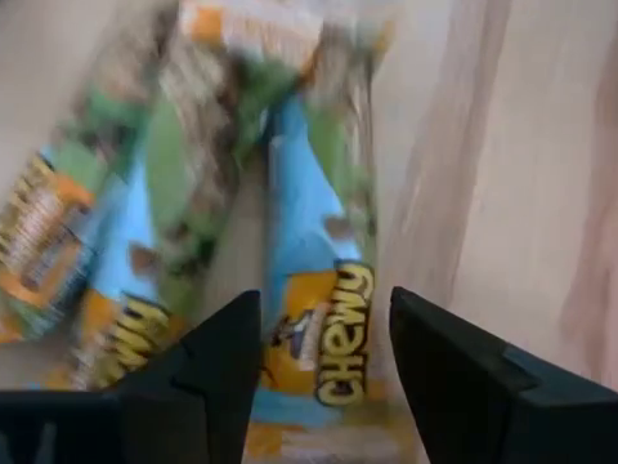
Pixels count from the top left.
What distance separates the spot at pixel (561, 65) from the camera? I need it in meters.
The distance between the lens and the spot at pixel (561, 65) is 0.17 m.
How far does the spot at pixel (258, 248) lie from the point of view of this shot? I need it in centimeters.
The spot at pixel (258, 248) is at a depth of 13 cm.
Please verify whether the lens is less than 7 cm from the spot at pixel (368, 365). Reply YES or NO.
NO
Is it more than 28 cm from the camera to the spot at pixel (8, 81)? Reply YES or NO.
NO
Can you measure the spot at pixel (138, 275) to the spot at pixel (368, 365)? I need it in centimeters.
Measured in 3D, the distance from the spot at pixel (138, 275) to the spot at pixel (368, 365) is 6 cm.
